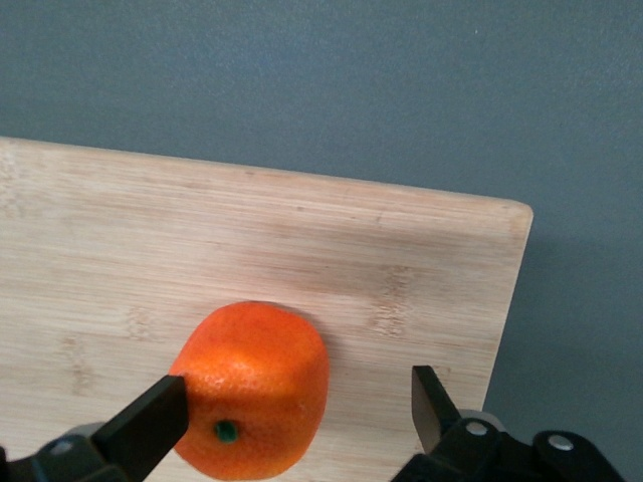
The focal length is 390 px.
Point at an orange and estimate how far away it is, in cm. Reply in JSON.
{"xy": [253, 364], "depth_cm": 15.0}
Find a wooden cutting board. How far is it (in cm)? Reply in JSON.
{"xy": [124, 245], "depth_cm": 18.4}
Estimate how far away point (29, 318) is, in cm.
19.6
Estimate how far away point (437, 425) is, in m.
0.116
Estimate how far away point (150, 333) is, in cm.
19.6
